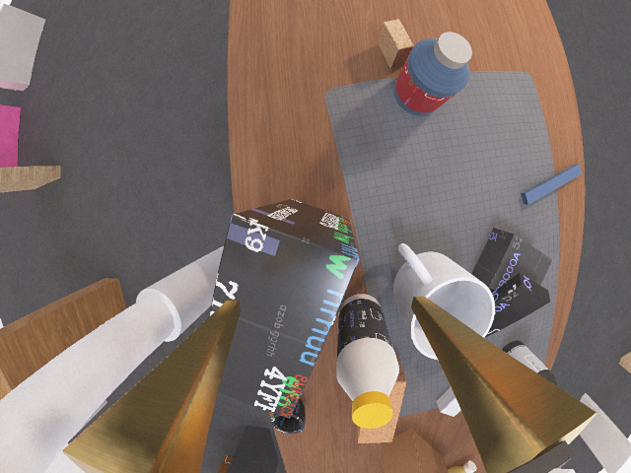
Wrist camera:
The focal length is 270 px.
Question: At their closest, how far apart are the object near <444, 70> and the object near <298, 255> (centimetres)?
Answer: 14.7 centimeters

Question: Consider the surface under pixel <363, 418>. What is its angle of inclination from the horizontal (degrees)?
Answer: 0°

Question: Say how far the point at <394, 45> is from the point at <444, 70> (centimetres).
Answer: 8.3 centimeters

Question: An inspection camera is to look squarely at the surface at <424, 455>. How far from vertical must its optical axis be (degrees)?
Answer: 90°

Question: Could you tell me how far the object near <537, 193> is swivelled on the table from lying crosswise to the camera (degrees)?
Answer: 25°

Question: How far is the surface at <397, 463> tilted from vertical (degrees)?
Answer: 0°

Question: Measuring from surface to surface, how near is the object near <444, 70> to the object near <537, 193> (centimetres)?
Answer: 16.0 centimeters

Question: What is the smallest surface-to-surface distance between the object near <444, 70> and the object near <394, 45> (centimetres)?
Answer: 0.9 centimeters

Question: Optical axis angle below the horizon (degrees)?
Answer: 78°

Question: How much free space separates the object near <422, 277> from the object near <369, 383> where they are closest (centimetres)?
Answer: 2.0 centimeters

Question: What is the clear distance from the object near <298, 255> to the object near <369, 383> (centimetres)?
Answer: 2.8 centimeters

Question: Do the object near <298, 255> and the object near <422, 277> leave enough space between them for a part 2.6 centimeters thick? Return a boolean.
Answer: True

